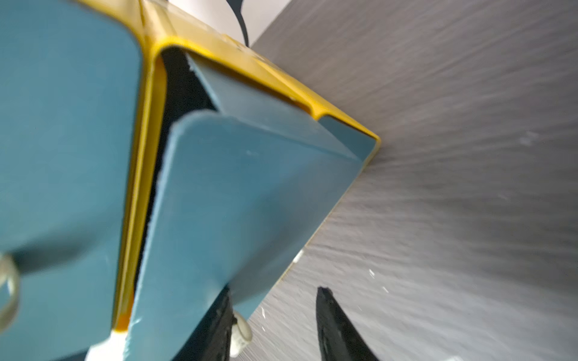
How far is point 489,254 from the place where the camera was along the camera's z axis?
0.346ft

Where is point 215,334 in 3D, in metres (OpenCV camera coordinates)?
(-0.020, 0.044, 0.063)

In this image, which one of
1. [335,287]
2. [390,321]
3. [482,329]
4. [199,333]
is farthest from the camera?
[335,287]

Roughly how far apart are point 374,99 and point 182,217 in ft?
0.53

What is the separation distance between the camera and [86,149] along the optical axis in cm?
6.4

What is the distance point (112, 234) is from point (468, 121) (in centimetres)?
19.2

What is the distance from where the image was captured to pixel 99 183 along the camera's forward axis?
2.86 inches

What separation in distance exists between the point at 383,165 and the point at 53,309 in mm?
205

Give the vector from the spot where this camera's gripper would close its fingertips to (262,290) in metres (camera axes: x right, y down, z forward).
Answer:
(-0.011, 0.008, 0.022)

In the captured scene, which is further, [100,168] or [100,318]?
[100,318]

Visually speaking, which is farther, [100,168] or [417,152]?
[417,152]

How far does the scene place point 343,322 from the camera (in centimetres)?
6.9

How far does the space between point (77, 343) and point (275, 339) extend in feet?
0.61

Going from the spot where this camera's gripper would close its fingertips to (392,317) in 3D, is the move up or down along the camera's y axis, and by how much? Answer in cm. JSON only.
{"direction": "down", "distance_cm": 3.7}

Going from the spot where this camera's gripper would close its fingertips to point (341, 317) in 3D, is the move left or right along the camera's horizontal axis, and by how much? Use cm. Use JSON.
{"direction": "right", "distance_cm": 2.1}

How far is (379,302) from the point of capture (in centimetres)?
14.8

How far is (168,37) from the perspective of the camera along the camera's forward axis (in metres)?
0.06

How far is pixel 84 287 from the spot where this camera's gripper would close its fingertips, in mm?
95

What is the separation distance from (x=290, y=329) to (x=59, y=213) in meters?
0.22

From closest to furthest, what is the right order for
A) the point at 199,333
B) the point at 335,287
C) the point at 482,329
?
the point at 199,333, the point at 482,329, the point at 335,287

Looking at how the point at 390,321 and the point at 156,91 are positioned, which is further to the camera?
the point at 390,321

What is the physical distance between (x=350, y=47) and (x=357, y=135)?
0.10 metres

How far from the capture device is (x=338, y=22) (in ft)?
0.65

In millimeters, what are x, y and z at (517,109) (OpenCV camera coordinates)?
(120, -34, 102)

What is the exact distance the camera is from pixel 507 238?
10.1 centimetres

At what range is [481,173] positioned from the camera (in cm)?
11.0

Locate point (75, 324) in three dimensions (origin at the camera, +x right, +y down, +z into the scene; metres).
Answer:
(-0.111, 0.072, 0.110)
